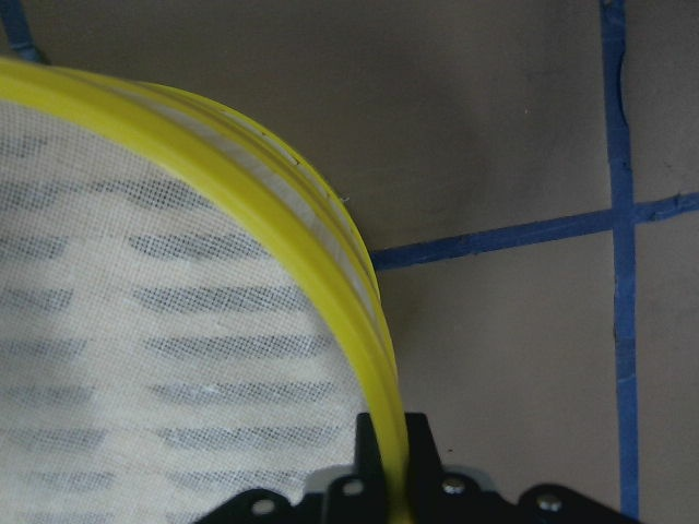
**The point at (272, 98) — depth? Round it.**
22 centimetres

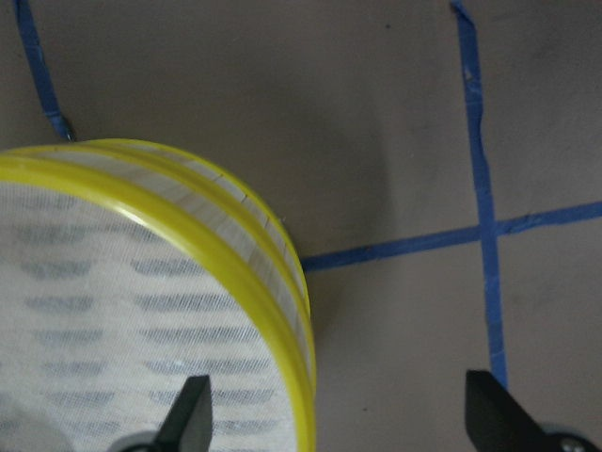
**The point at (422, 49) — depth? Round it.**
24 centimetres

